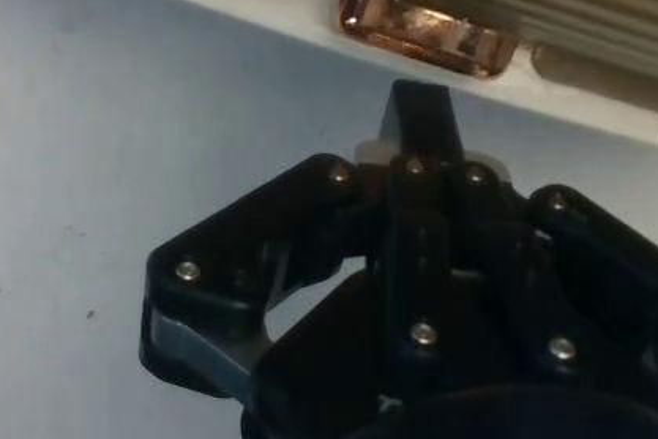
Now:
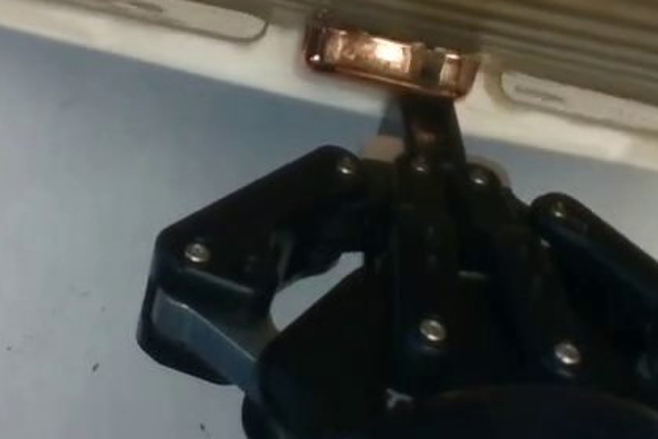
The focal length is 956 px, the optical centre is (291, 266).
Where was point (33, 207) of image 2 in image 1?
[32, 139]
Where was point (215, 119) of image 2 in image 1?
[234, 55]
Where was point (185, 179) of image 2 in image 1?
[198, 119]
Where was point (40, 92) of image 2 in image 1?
[46, 14]
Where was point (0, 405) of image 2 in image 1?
out of view
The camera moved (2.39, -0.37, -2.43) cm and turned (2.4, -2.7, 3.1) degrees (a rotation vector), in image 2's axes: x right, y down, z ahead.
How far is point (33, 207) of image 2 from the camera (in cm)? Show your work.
In image 1: (32, 139)
Lens distortion: small
Without the rotation = (32, 139) rotated by (-2.4, 2.7, -3.1) degrees = (75, 194)
Disparity in x = 75 - 33 = 42 px
Pixels from centre = 75 - 291 = -216 px
Depth = (focal length · move right - pixels from centre · move ahead) / disparity = (956 · 2.39 - (-216) · (-2.43)) / 42 = (2284.84 - 524.88) / 42 = 1759.96 / 42 = 41.9 cm
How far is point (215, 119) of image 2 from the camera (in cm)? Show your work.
In image 1: (234, 55)
Lens distortion: small
Without the rotation = (234, 55) rotated by (-2.4, 2.7, -3.1) degrees = (269, 99)
Disparity in x = 269 - 215 = 54 px
Pixels from centre = 269 - 291 = -22 px
Depth = (focal length · move right - pixels from centre · move ahead) / disparity = (956 · 2.39 - (-22) · (-2.43)) / 54 = (2284.84 - 53.46) / 54 = 2231.38 / 54 = 41.3 cm
